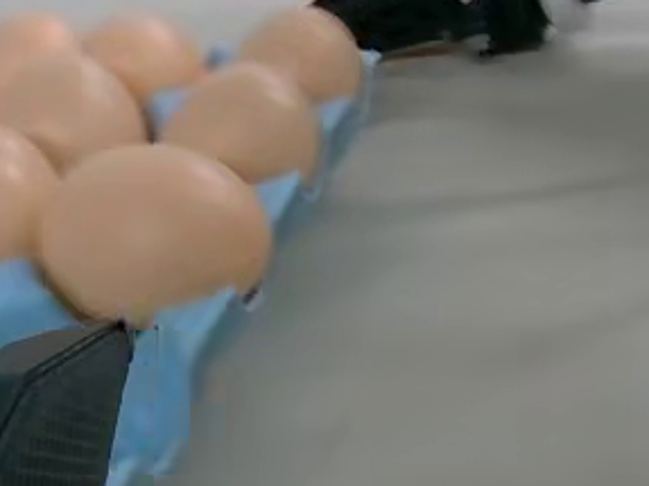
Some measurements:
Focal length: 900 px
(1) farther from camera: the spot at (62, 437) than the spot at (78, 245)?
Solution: no
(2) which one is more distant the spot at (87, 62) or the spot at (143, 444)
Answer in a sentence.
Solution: The spot at (87, 62) is further away.
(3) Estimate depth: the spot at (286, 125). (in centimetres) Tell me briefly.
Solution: 24.8 centimetres.
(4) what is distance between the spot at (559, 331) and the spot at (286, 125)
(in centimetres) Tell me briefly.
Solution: About 9.3 centimetres, straight-line.
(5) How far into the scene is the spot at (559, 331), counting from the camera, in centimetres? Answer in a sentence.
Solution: The camera is 21.6 centimetres from the spot at (559, 331).
